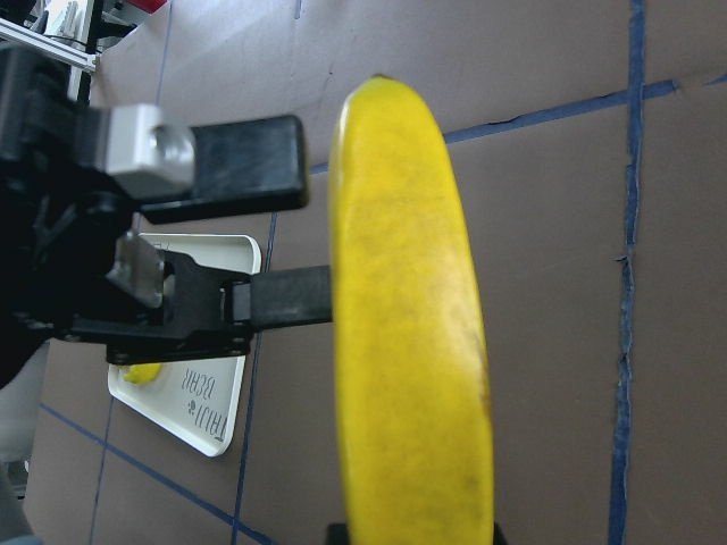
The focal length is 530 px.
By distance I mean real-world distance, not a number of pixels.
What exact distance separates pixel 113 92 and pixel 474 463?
1.23 m

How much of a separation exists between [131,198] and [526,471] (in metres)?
0.33

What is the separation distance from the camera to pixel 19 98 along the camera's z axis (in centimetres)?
10.8

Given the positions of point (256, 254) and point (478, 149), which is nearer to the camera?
point (478, 149)

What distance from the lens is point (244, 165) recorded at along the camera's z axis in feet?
0.42

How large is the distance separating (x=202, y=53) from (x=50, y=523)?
2.943 ft

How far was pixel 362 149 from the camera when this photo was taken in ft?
0.41

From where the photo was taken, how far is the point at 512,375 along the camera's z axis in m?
0.38

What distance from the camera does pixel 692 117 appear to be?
321 mm

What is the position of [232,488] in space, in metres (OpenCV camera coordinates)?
(-0.150, 0.247, 0.595)

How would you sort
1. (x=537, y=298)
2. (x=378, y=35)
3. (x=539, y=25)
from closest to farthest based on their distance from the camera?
(x=537, y=298), (x=539, y=25), (x=378, y=35)

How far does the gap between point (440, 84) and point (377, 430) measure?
419 mm

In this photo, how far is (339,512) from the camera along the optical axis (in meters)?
0.47

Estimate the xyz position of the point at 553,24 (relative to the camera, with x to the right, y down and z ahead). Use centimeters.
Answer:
(14.4, -18.8, 39.9)

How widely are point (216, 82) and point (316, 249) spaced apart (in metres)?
0.38

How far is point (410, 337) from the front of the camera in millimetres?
109

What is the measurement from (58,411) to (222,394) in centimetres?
61.1

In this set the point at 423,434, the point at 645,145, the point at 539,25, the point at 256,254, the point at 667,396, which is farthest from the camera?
the point at 256,254

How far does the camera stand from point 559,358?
0.36 meters

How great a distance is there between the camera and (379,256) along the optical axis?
114mm

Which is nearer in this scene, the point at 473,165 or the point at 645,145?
the point at 645,145

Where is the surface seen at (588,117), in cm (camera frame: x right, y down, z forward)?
(15.7, -10.8, 36.8)
